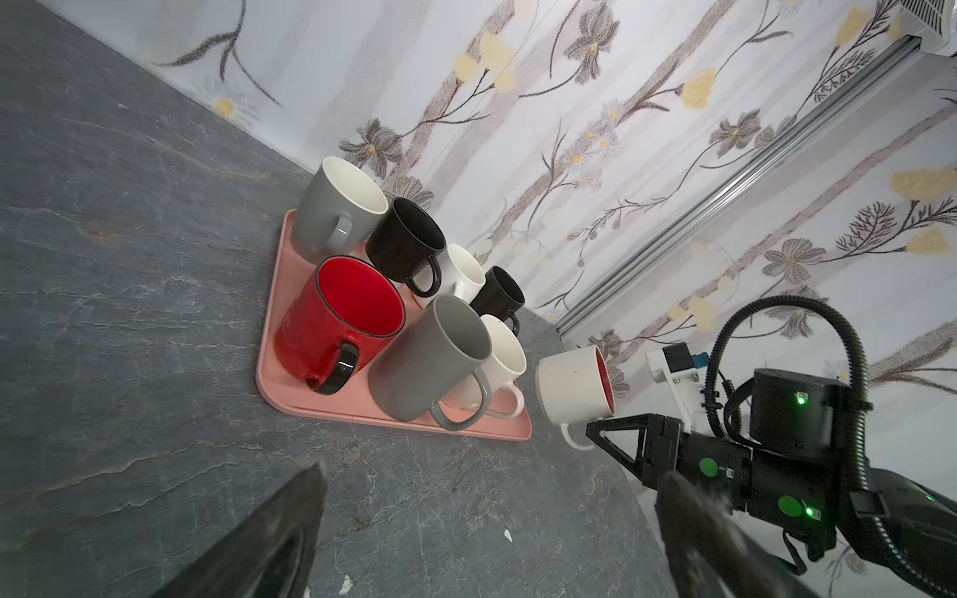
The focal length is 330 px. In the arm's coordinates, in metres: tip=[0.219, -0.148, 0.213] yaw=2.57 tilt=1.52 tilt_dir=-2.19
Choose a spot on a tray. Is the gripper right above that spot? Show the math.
Tray: pixel (269, 323)
Going straight down, the gripper lands: below the picture
Offset right in the picture ≈ -0.080 m
Offset up in the picture ≈ 0.196 m
Picture right, in the arm's axes = (cos(yaw), sin(yaw)) = (cos(2.57), sin(2.57)) = (-0.841, 0.541)
Picture up, in the arm's axes = (-sin(yaw), cos(yaw)) = (-0.541, -0.841)
Move = offset right · picture right + offset up · picture up = -0.080 · (-0.841, 0.541) + 0.196 · (-0.541, -0.841) = (-0.039, -0.208) m
New position = tip + move = (0.219, -0.148) + (-0.039, -0.208) = (0.180, -0.356) m
Distance to move = √((-0.039)² + (-0.208)²) = 0.212 m
Lined up (within 0.02 m)? 0.212 ≥ 0.02, so no
